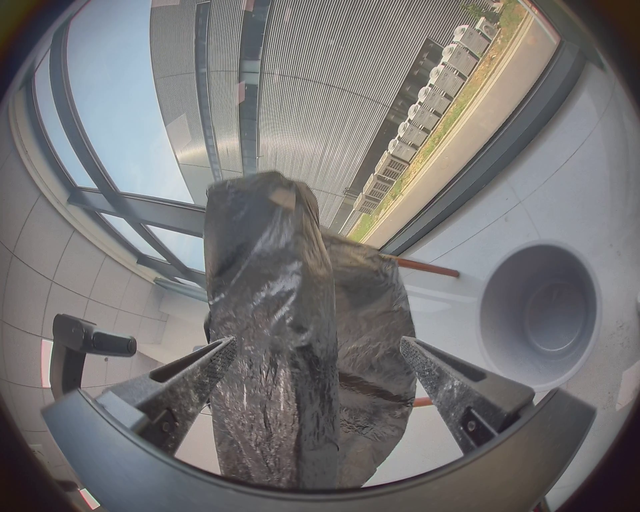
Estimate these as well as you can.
Range to pixel (x=460, y=352)?
(a) 59.5 centimetres (b) 39.8 centimetres
b
When you look at this picture and think about how far things are from the camera, which would you say is nearer, pixel (x=463, y=231) or pixel (x=422, y=329)?
(a) pixel (x=422, y=329) (b) pixel (x=463, y=231)
b
How far back from the lens is pixel (x=437, y=322)?
(a) 53.3 centimetres (b) 93.9 centimetres (c) 30.3 centimetres (d) 165.4 centimetres
a
How far does pixel (x=424, y=245) lie from the point of view of this shot?
(a) 119.5 centimetres (b) 68.3 centimetres
b
distance from camera to pixel (x=466, y=293)?
(a) 10.0 centimetres (b) 4.8 centimetres (c) 20.9 centimetres (d) 43.6 centimetres
d
Estimate the distance between the camera and pixel (x=443, y=220).
(a) 161.8 centimetres (b) 57.1 centimetres (c) 96.1 centimetres
b
Can you estimate how far pixel (x=422, y=329) is from pixel (x=424, y=245)?
(a) 7.5 centimetres (b) 77.3 centimetres (c) 35.5 centimetres (d) 16.3 centimetres
c
